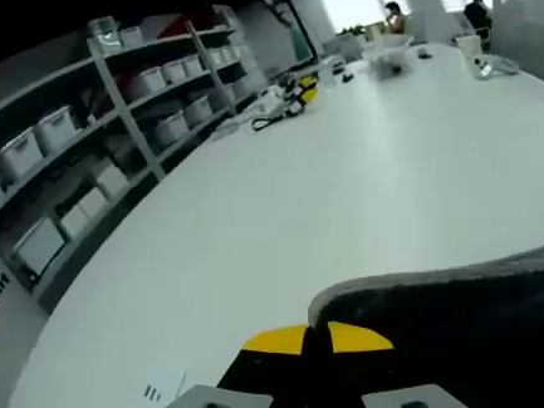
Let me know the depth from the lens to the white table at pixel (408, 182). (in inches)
10.6 inches
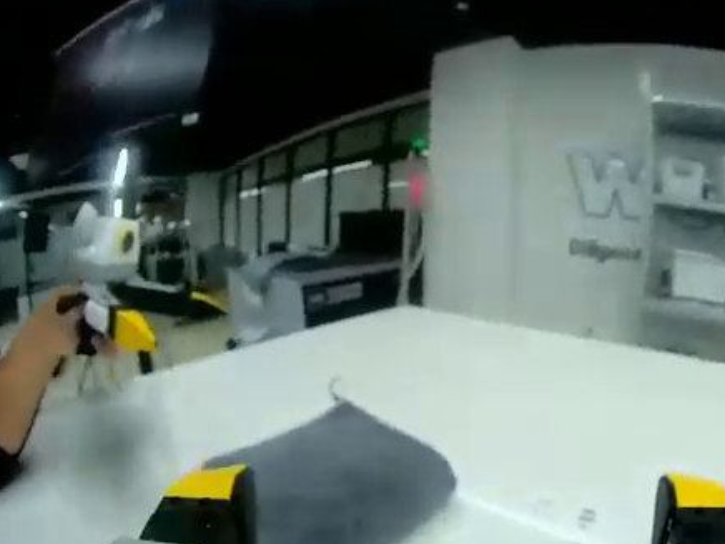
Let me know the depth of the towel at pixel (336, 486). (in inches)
9.4 inches
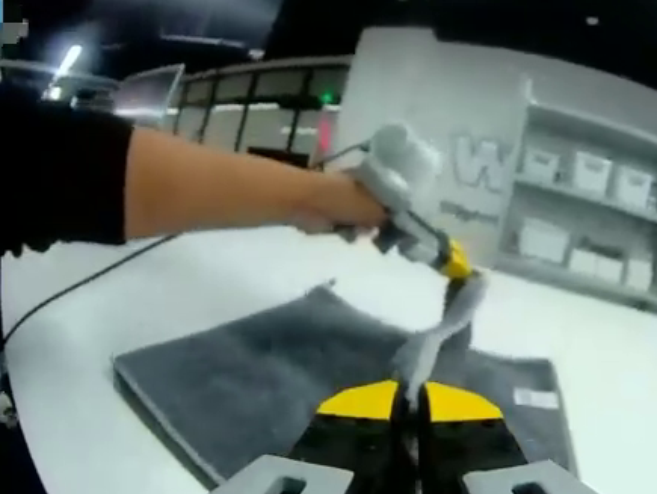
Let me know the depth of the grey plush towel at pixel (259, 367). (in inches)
10.8 inches
